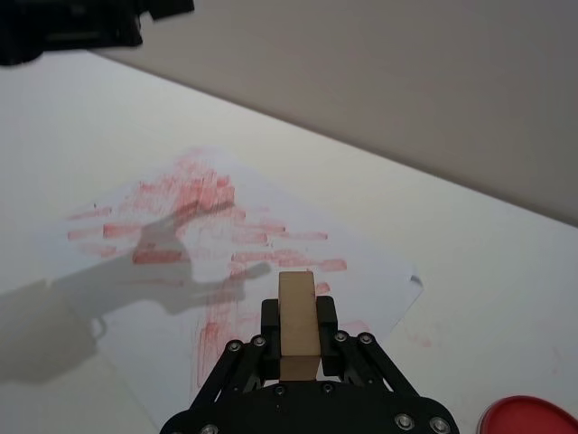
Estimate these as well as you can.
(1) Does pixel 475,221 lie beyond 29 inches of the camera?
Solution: No
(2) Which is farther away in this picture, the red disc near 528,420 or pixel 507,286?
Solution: pixel 507,286
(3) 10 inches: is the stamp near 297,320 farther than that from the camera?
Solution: No
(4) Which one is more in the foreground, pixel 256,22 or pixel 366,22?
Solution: pixel 366,22
